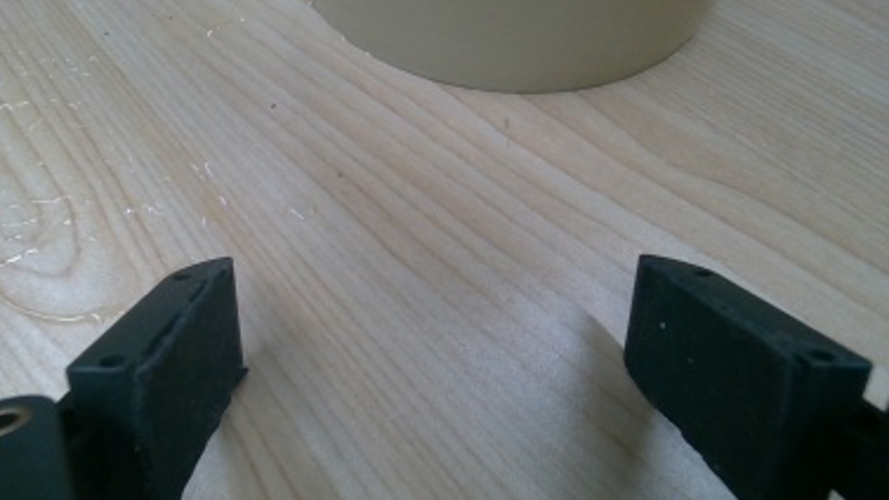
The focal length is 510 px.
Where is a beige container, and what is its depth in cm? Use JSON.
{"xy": [522, 29], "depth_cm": 12.1}
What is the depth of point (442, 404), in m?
0.10
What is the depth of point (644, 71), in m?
0.14
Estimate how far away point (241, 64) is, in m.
0.14
